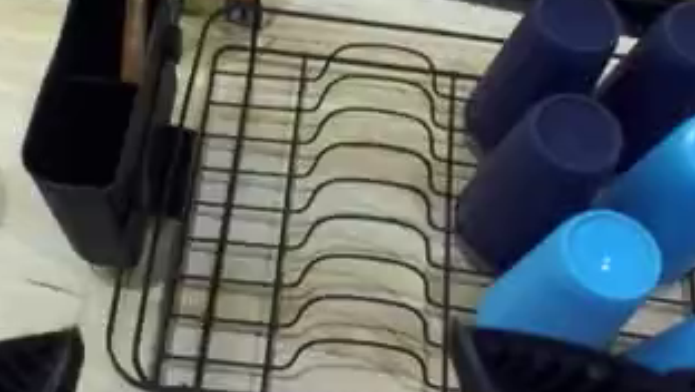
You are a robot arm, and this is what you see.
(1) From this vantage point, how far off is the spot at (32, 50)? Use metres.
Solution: 0.597 m
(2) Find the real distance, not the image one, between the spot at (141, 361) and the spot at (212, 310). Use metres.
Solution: 0.055 m
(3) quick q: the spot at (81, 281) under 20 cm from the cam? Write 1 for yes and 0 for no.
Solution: 0
